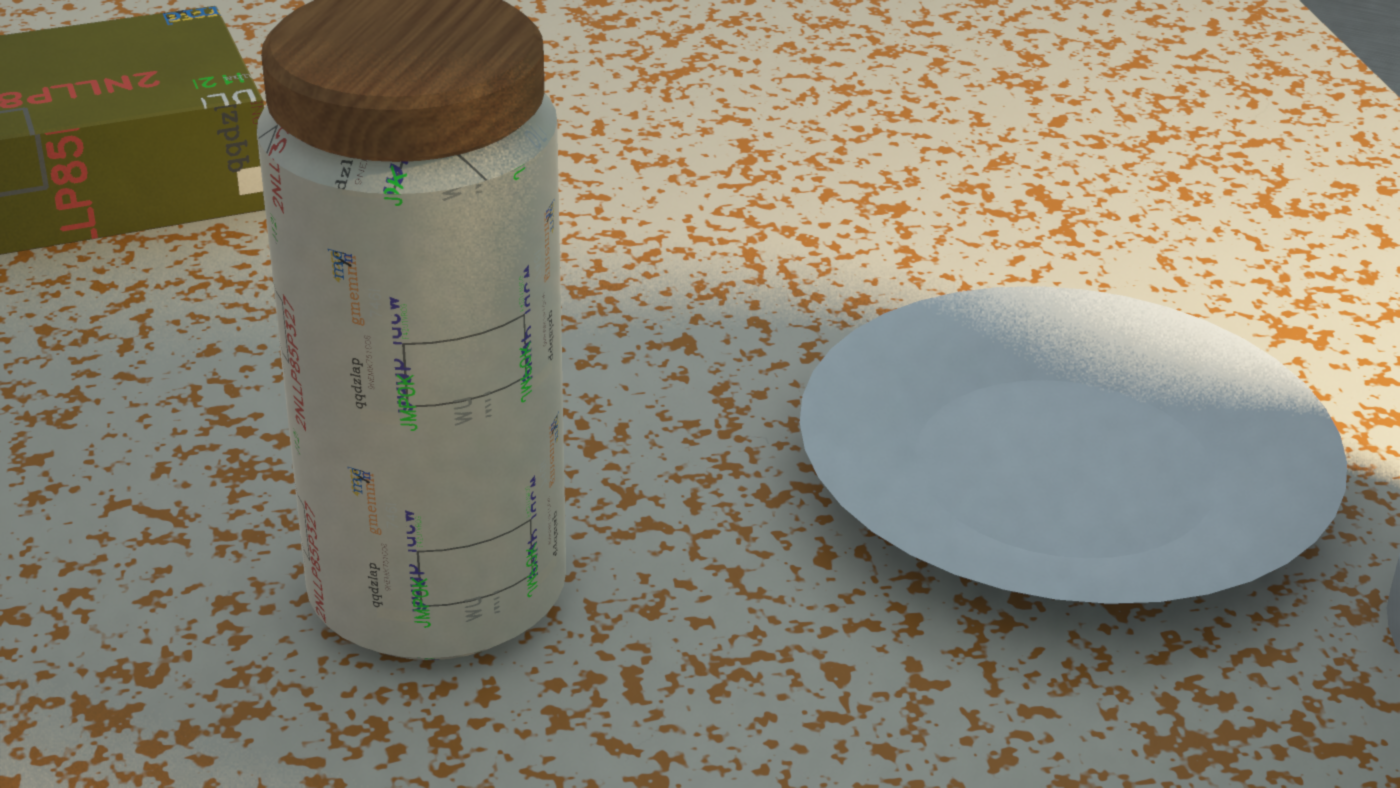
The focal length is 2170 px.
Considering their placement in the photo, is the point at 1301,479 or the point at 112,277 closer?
the point at 1301,479

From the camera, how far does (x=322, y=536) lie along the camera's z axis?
51.2 cm

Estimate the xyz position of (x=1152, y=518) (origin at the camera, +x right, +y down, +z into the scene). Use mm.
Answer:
(120, 33, 574)

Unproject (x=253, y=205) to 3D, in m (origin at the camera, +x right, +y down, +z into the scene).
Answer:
(-0.145, -0.061, 0.703)

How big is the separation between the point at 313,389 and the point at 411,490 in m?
0.032

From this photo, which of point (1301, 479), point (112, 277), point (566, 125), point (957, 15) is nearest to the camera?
point (1301, 479)

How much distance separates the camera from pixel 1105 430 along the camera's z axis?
0.607 m

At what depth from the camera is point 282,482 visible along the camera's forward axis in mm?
586

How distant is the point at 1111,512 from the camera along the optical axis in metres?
0.576

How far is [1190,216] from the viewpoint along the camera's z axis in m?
0.715

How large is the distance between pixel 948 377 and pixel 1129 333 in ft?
0.186

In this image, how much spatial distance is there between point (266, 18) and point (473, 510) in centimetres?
38.6

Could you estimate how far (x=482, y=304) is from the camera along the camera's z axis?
469mm

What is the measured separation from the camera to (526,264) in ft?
1.554

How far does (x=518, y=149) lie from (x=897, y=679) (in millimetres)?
163

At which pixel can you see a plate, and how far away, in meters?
(1073,444), 0.601 meters

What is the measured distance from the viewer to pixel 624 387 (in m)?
0.627

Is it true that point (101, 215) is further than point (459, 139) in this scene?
Yes
